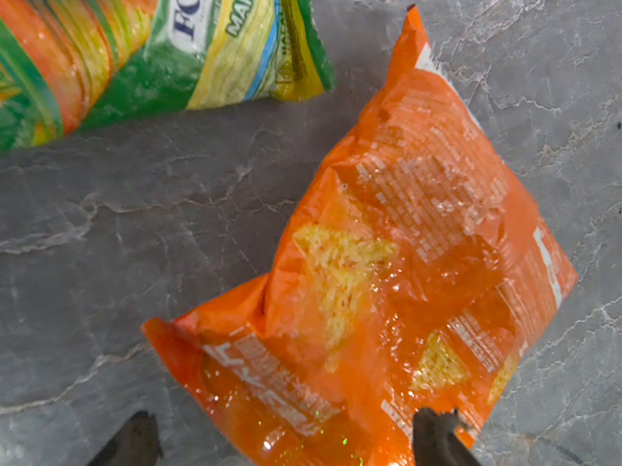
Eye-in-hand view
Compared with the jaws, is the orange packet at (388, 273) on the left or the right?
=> Measured against the claw, the orange packet at (388, 273) lies right.
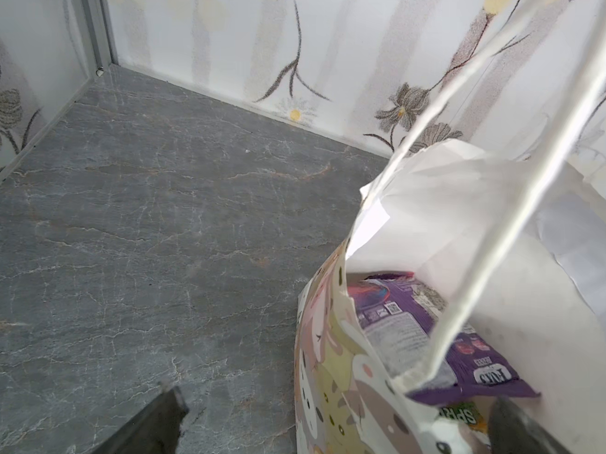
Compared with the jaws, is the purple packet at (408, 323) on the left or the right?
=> Measured against the claw, the purple packet at (408, 323) lies right.
